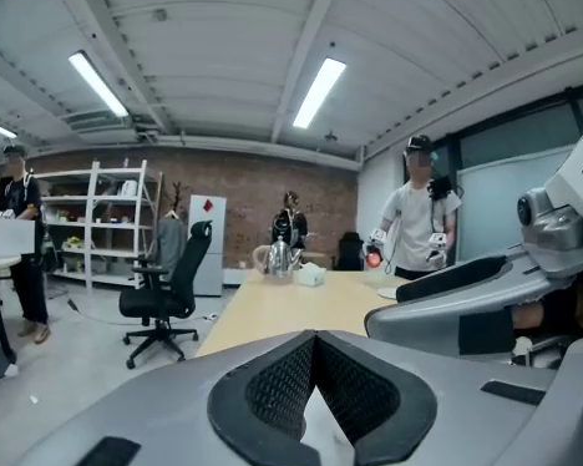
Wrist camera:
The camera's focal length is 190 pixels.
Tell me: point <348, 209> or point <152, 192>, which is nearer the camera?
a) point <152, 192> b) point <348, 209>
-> a) point <152, 192>
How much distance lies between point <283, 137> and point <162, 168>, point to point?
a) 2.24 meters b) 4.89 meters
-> a) 2.24 meters
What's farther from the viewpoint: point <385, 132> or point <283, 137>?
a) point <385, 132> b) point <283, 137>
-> b) point <283, 137>
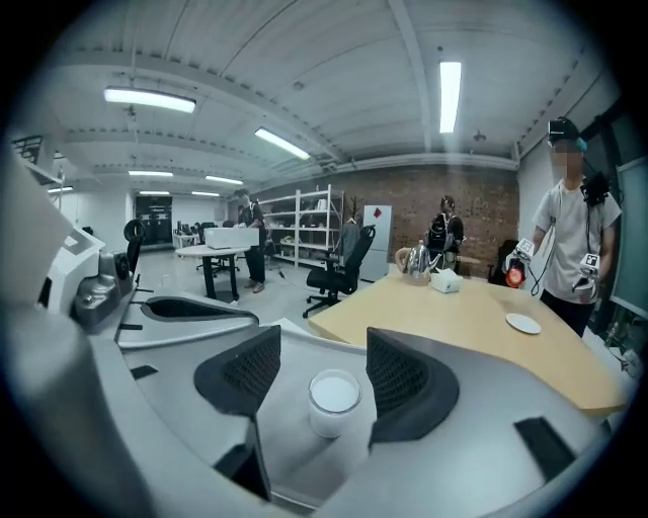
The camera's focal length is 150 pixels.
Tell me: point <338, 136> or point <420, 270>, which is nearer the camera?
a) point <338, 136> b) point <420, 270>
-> b) point <420, 270>
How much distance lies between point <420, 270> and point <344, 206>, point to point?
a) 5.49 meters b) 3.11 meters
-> b) 3.11 meters
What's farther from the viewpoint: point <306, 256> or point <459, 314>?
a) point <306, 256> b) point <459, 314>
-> a) point <306, 256>
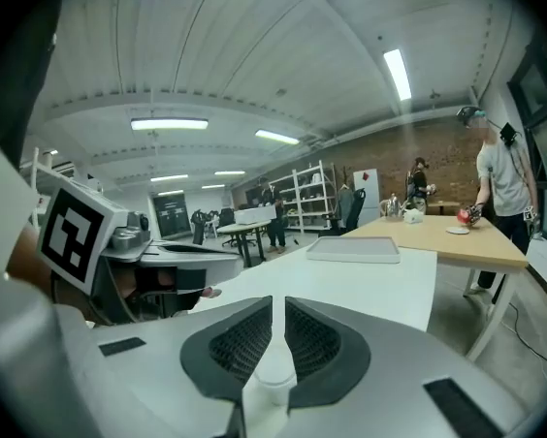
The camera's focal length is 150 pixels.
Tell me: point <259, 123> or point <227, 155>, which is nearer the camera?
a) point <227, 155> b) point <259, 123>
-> b) point <259, 123>
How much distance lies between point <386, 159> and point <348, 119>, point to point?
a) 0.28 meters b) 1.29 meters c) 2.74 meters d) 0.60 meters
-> b) 1.29 meters
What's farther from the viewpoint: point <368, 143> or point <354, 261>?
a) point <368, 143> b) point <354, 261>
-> a) point <368, 143>
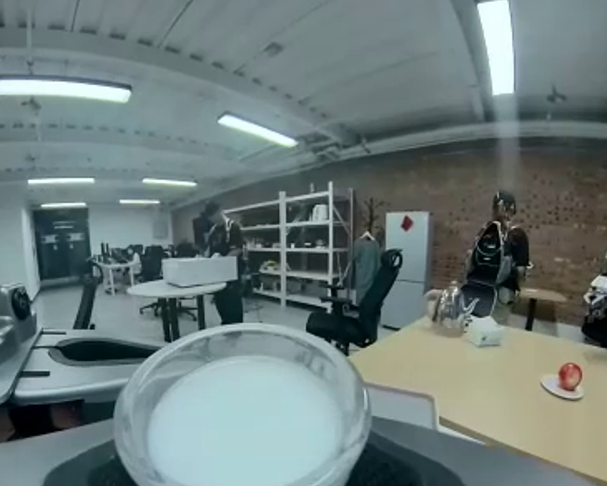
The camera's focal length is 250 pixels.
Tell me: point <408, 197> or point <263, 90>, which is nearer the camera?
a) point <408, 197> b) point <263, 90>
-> b) point <263, 90>
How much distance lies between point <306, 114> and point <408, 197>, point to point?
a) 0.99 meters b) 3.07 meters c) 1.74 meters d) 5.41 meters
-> c) 1.74 meters
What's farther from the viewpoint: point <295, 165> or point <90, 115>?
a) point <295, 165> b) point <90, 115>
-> a) point <295, 165>
